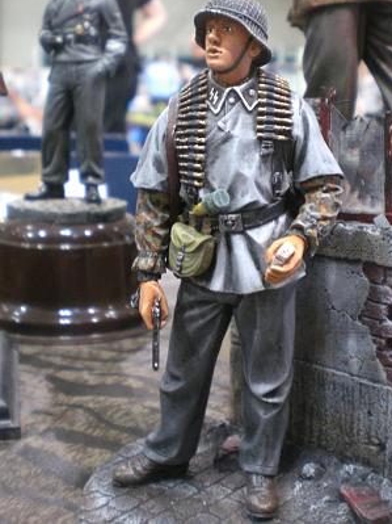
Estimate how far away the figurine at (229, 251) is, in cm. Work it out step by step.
Edges: (236, 0), (135, 486)
True size ≈ 11.8 cm
Size in pixels = √((236 - 135)² + (486 - 0)²) = 496 px
Focal length ≈ 720 px
Distance from the camera = focal length · true size / size in pixels = 720 · 11.8 / 496 = 17.1 cm
